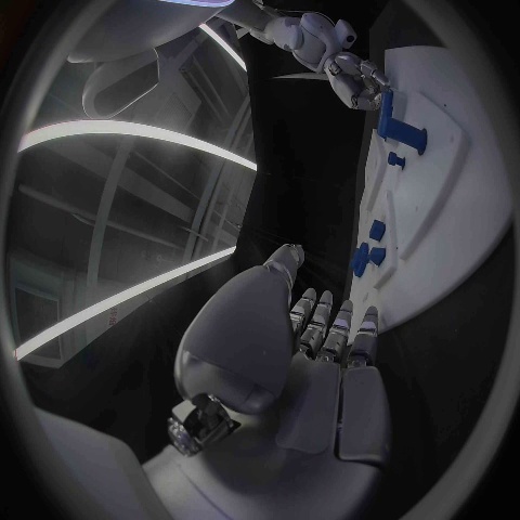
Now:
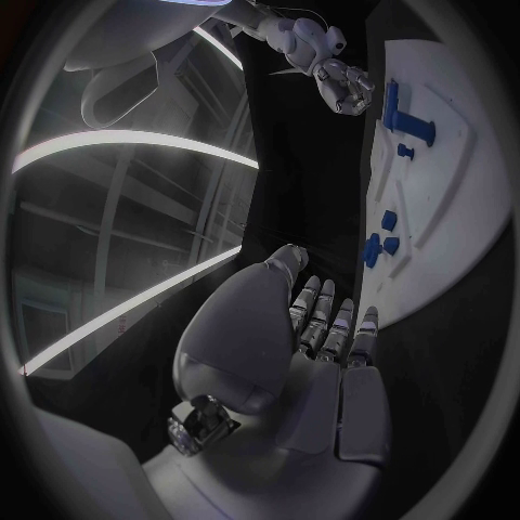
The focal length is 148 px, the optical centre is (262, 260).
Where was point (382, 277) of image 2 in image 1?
[369, 288]
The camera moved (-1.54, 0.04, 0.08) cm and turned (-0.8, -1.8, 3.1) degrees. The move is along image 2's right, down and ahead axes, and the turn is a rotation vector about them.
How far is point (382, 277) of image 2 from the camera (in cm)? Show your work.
Match in image 1: (369, 288)
Lens distortion: too large to triangulate
Depth ≈ 16.5 cm
